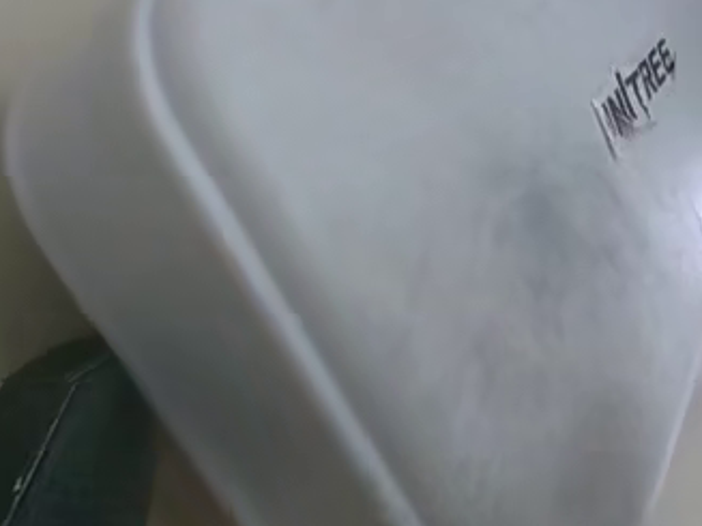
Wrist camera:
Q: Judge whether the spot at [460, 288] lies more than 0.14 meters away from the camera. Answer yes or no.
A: No
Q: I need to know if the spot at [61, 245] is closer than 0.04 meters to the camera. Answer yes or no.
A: No
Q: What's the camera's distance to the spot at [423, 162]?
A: Approximately 0.087 meters
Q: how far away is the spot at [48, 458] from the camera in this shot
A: Approximately 0.066 meters
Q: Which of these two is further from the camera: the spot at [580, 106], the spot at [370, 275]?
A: The spot at [580, 106]
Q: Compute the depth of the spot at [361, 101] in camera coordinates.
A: Approximately 0.082 meters
